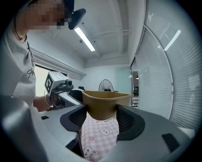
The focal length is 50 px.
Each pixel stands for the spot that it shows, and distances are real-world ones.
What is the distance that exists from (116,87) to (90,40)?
2.609 m

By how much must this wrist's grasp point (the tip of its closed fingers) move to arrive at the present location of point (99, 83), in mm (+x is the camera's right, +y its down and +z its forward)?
(-89, 88, 2634)

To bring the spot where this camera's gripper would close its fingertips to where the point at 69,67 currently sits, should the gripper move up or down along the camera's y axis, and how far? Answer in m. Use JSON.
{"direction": "up", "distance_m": 0.721}

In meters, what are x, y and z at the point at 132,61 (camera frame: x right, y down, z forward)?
(1.389, -0.869, 1.799)

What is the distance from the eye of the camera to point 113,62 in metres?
2.713

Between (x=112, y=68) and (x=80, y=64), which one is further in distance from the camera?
(x=80, y=64)

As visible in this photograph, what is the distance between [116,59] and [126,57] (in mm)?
643

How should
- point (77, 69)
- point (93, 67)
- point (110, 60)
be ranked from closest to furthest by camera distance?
1. point (77, 69)
2. point (110, 60)
3. point (93, 67)

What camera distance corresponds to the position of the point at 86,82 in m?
3.095

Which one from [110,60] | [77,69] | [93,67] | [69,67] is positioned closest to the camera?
[69,67]

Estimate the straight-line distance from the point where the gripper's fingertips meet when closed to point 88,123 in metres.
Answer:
0.431

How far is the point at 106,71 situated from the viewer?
2.715 m

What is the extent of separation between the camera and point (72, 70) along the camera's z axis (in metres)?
2.423

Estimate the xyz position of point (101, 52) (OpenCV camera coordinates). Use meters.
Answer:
(-0.006, -1.900, 2.904)

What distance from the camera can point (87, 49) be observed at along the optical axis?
2.566 meters

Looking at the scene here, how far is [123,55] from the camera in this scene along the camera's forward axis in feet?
8.537

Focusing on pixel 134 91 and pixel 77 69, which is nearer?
pixel 134 91

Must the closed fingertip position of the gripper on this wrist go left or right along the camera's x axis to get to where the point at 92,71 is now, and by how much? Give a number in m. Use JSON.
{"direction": "left", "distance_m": 0.582}

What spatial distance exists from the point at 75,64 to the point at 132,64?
326.6 cm

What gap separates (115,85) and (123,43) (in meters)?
2.358

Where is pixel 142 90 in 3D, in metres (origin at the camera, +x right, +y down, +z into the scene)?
(1.143, 0.251, 1.070)

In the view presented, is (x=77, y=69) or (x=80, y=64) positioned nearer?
(x=77, y=69)

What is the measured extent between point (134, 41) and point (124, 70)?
1.445 meters

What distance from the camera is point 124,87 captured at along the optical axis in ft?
7.311

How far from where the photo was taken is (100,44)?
226.4cm

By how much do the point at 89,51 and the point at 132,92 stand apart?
3433 millimetres

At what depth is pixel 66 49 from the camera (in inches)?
80.47
